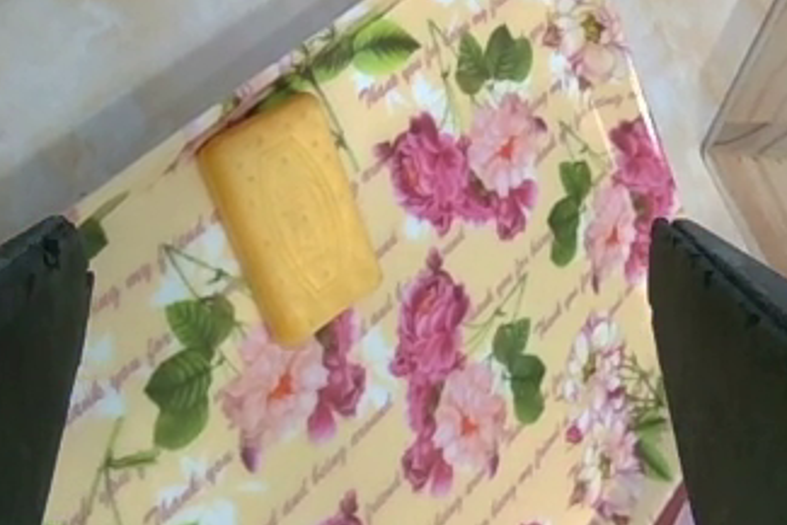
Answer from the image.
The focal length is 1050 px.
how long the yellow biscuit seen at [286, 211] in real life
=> 5.6 centimeters
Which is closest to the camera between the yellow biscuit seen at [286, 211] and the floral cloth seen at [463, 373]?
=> The yellow biscuit
